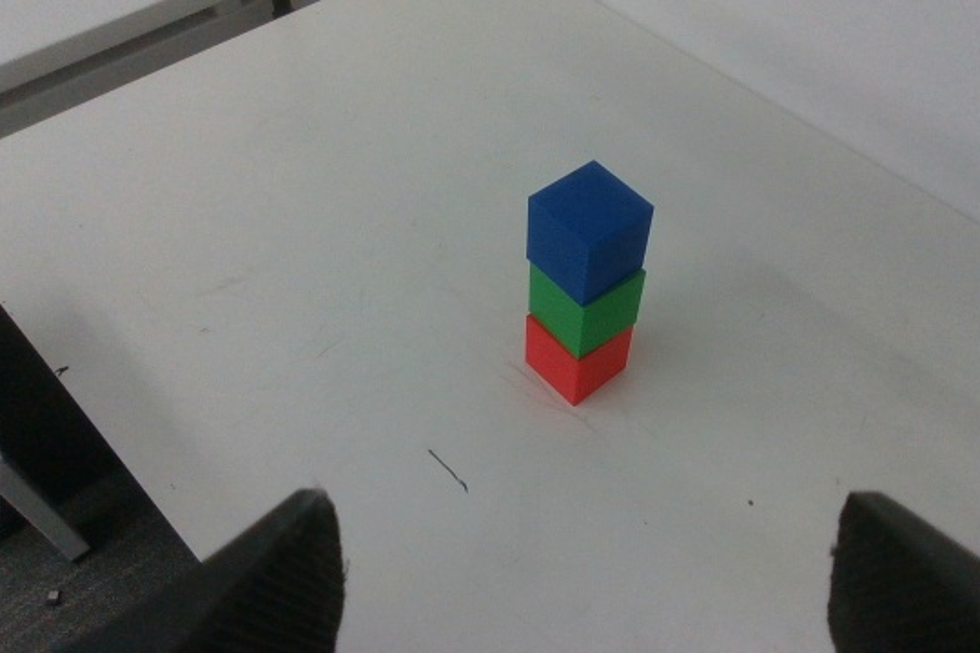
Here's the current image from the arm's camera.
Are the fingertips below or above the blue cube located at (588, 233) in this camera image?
The fingertips appear below the blue cube located at (588, 233) in the camera image.

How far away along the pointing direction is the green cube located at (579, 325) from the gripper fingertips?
34.5 centimeters from the fingertips.

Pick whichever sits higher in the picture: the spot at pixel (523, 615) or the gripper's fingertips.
In the picture, the gripper's fingertips appear higher than the spot at pixel (523, 615).

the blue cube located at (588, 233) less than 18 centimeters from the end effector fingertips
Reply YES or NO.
NO

